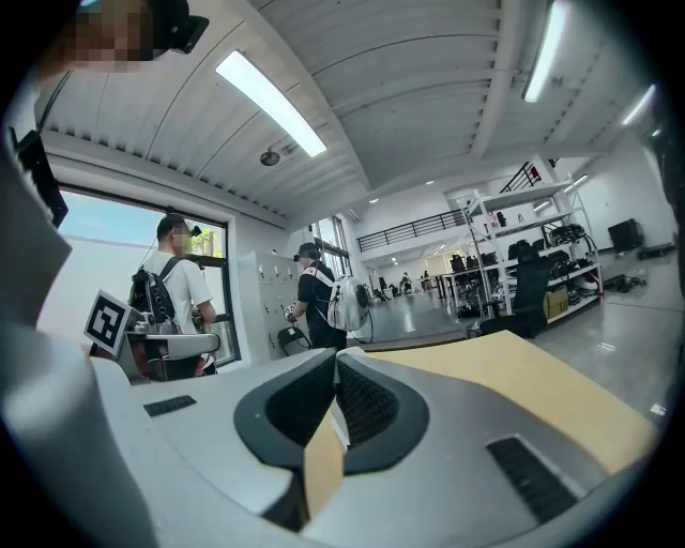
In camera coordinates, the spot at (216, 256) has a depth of 2.10 m.
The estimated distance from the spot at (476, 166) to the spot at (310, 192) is 2.75 m.
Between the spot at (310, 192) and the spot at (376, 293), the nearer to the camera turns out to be the spot at (310, 192).
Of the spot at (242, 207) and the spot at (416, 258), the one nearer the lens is the spot at (242, 207).
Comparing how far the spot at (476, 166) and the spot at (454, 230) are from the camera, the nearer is the spot at (476, 166).
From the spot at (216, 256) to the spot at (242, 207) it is 0.86 m.
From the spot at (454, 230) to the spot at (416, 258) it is 1.39 m.
